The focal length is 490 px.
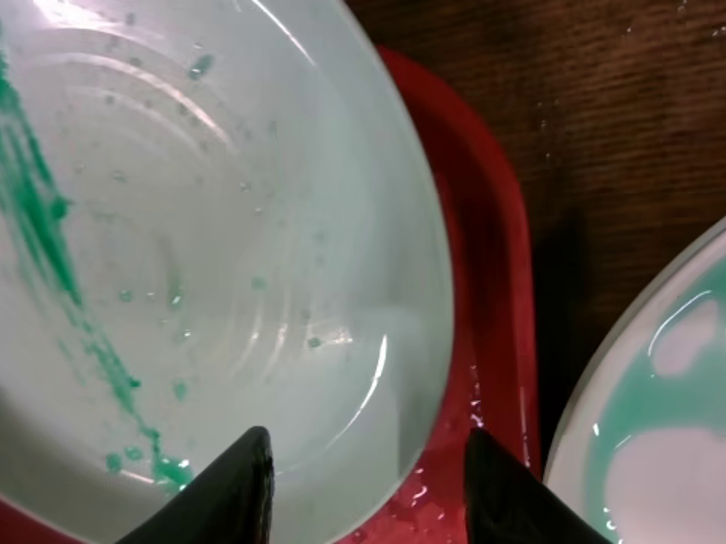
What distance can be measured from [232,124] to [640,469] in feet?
0.400

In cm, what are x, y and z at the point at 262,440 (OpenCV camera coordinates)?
(-1.8, 3.0, 8.6)

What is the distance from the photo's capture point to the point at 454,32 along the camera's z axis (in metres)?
0.108

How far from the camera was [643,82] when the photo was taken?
0.331 feet

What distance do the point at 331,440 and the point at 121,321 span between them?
6.7cm

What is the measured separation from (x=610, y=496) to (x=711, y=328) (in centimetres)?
4.7

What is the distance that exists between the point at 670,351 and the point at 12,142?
0.162 meters

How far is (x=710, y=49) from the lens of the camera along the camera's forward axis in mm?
96

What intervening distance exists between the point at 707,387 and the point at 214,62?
0.413ft

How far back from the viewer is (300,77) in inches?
3.79

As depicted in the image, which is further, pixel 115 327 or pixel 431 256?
pixel 115 327

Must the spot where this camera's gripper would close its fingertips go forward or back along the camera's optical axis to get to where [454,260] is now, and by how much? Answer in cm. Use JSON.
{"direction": "forward", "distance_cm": 2.1}

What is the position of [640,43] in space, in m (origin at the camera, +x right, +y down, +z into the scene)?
(0.057, -0.047, 0.099)

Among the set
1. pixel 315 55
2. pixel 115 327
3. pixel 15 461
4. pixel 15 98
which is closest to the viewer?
pixel 315 55

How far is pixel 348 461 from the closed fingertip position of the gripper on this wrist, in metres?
0.037

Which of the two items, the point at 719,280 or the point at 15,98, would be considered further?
the point at 15,98

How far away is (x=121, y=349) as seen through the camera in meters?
0.142

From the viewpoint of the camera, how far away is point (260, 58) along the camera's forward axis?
0.098 metres

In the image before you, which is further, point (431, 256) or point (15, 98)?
point (15, 98)

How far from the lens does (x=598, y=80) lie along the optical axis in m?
0.103

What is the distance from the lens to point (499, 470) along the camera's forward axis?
0.074 meters

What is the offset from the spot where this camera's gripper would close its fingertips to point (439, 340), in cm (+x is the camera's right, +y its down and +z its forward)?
(1.5, -2.1, 0.4)

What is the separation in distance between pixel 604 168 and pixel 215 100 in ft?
0.282

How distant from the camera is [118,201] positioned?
12.2 centimetres

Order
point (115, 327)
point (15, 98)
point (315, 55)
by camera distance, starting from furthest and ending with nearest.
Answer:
point (115, 327)
point (15, 98)
point (315, 55)

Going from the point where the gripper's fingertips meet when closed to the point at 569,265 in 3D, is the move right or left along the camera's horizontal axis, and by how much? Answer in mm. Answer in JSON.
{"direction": "right", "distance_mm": 48}

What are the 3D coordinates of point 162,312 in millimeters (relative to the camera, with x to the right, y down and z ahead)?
(-54, 11, 132)
